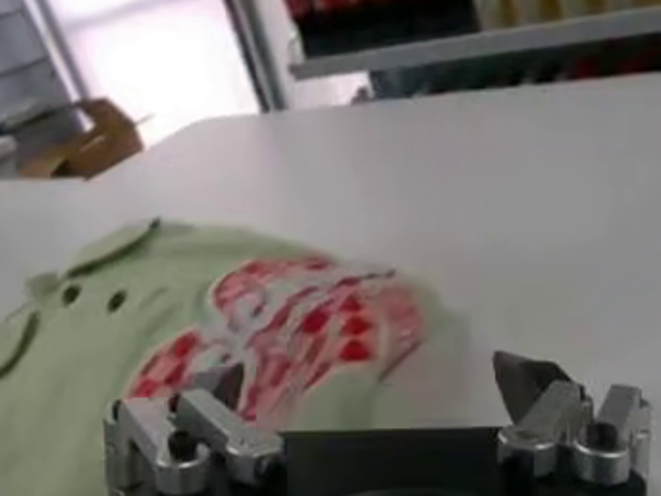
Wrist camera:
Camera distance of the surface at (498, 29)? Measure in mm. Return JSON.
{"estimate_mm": 1106}
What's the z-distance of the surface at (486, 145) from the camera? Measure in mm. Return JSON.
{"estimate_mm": 502}
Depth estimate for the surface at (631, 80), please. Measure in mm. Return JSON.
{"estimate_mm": 524}
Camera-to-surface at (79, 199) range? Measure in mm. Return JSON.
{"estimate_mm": 721}
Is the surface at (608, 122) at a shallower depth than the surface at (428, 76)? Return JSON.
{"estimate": true}
